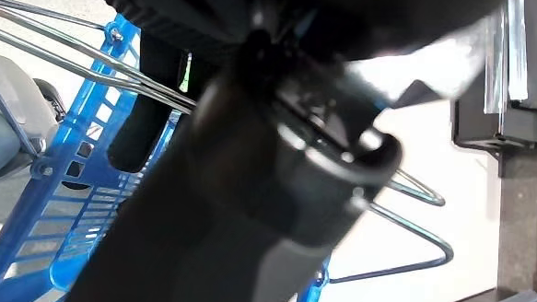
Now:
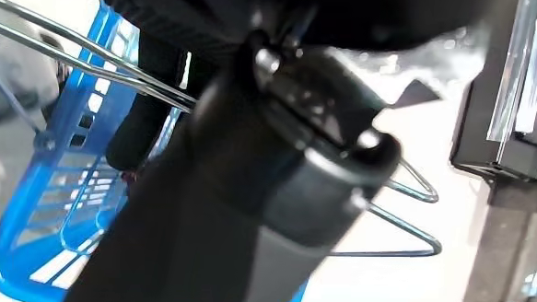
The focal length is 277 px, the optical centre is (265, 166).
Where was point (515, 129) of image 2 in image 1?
[510, 98]
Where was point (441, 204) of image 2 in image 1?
[455, 186]
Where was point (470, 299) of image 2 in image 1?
[505, 276]
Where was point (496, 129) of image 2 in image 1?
[492, 101]
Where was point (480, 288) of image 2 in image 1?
[512, 263]
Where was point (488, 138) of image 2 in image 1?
[486, 111]
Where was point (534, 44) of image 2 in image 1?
[510, 16]
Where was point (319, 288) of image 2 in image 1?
[352, 293]
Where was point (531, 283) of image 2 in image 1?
out of view
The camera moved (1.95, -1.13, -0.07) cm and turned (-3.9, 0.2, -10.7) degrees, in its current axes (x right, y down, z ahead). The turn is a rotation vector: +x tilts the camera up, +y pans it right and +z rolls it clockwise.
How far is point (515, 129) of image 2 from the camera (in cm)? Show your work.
In image 1: (510, 98)
Lens distortion: small
Without the rotation = (510, 98) rotated by (3.9, -0.2, 10.7) degrees = (522, 126)
Disparity in x = 522 − 515 = 7 px, too small to triangulate
Depth ≈ 84.1 cm
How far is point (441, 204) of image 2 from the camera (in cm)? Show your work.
In image 1: (455, 186)
Lens distortion: small
Without the rotation = (455, 186) rotated by (3.9, -0.2, 10.7) degrees = (447, 202)
Disparity in x = 447 − 441 = 6 px, too small to triangulate
Depth ≈ 100.1 cm
